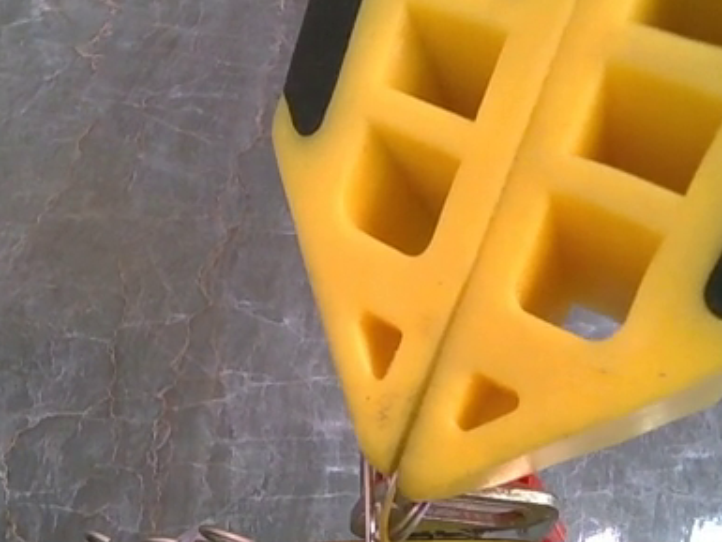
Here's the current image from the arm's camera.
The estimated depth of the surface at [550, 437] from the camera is 0.064m.
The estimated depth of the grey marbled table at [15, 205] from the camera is 0.232m.
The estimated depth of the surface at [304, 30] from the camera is 0.074m.
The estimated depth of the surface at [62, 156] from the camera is 0.246m.
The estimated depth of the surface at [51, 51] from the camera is 0.274m.
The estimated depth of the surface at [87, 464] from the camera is 0.188m.
